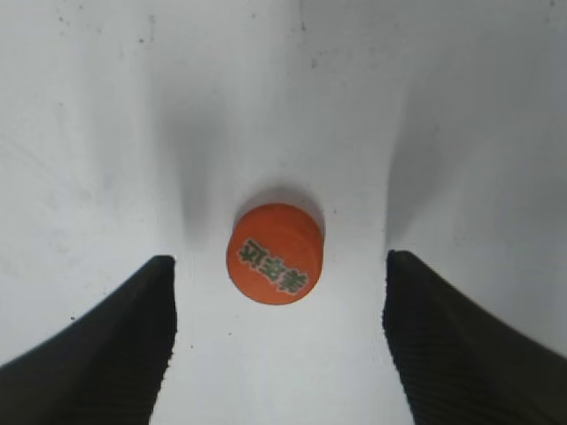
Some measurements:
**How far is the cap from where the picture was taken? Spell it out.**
five inches

